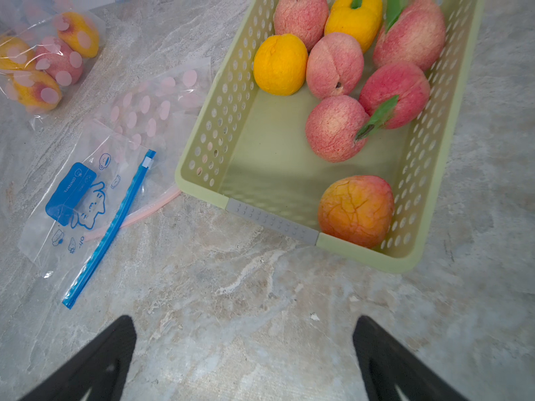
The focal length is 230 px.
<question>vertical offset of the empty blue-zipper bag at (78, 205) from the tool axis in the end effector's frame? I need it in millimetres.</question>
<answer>79 millimetres down</answer>
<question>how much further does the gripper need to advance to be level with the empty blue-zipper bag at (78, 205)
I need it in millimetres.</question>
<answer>254 millimetres</answer>
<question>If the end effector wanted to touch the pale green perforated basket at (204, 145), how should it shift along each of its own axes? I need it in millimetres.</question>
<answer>49 millimetres to the left, then 27 millimetres up, then 185 millimetres forward</answer>
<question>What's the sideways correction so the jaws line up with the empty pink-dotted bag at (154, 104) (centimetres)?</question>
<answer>14.5 centimetres to the left</answer>
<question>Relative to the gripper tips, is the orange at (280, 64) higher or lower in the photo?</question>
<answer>higher</answer>
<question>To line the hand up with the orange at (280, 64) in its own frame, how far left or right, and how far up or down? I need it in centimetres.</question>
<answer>3.7 centimetres to the right, then 10.3 centimetres up</answer>
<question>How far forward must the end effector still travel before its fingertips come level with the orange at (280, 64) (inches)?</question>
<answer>9.4 inches</answer>
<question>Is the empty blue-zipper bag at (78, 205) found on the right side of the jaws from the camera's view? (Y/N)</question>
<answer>N</answer>
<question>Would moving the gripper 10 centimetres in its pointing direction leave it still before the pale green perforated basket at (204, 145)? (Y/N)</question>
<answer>Y</answer>
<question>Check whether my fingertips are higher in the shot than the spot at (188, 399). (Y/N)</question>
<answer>Y</answer>
